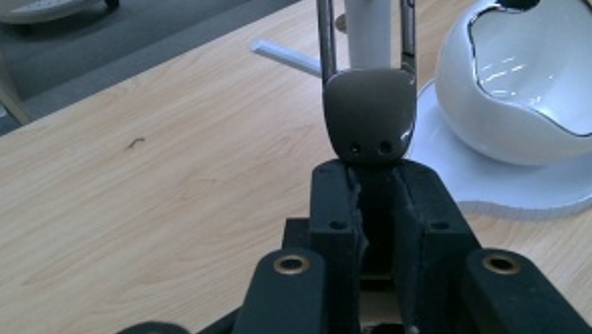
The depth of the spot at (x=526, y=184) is 12.1 in.
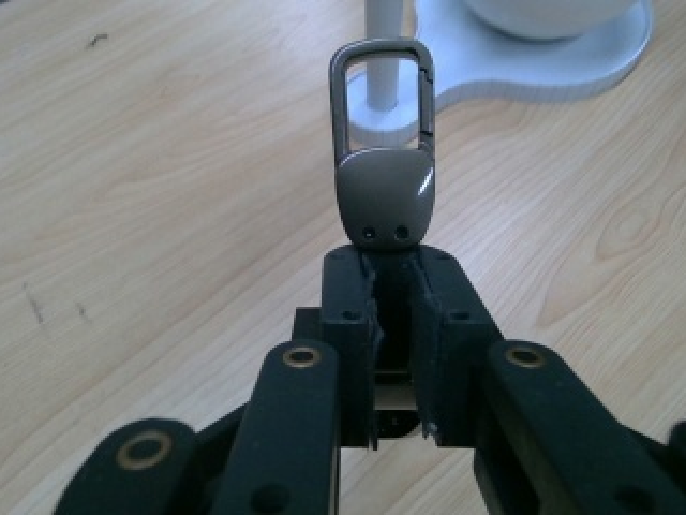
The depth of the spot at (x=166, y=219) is 11.2 in.
